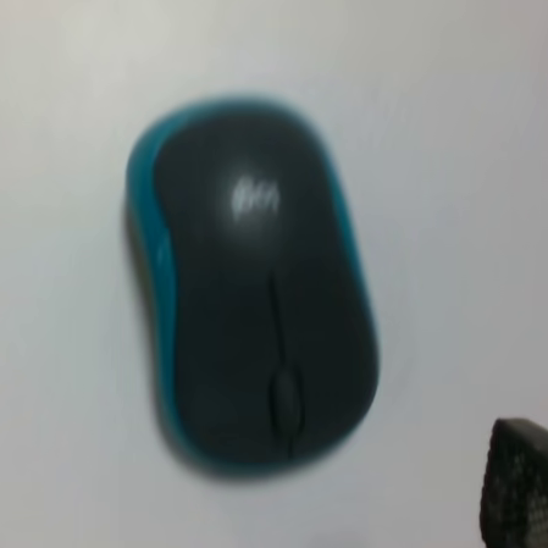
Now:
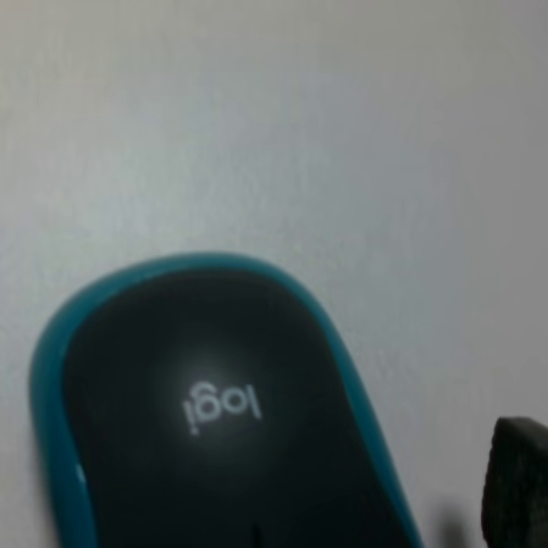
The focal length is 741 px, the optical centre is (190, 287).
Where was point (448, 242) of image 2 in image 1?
[427, 114]
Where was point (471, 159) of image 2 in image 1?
[454, 50]
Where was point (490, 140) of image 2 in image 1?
[470, 36]
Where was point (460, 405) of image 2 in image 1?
[418, 232]
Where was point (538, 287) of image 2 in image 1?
[488, 152]
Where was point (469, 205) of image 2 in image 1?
[447, 86]
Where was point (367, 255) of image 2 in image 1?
[366, 120]
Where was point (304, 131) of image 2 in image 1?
[329, 19]
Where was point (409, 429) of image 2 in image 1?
[379, 246]
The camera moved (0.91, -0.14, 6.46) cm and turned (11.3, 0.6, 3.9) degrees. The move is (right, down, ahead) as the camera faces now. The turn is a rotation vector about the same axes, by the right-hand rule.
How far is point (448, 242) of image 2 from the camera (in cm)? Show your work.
In image 1: (427, 114)
Lens distortion: small
With the camera's turn undone = (427, 114) rotated by (-11.3, -0.6, -3.9) degrees = (405, 249)
Shift in x = 405 - 448 = -43 px
Pixels from centre = 405 - 190 = 215 px
Depth = (focal length · move right - pixels from centre · move ahead) / shift = (741 · 0.91 - 215 · 6.46) / (-43) = (674.31 - 1388.9) / (-43) = -714.59 / (-43) = 16.6 cm
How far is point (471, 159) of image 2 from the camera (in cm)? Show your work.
In image 1: (454, 50)
Lens distortion: small
With the camera's turn undone = (454, 50) rotated by (-11.3, -0.6, -3.9) degrees = (423, 188)
Shift in x = 423 - 471 = -48 px
Pixels from centre = 423 - 190 = 233 px
Depth = (focal length · move right - pixels from centre · move ahead) / shift = (741 · 0.91 - 233 · 6.46) / (-48) = (674.31 - 1505.18) / (-48) = -830.87 / (-48) = 17.3 cm
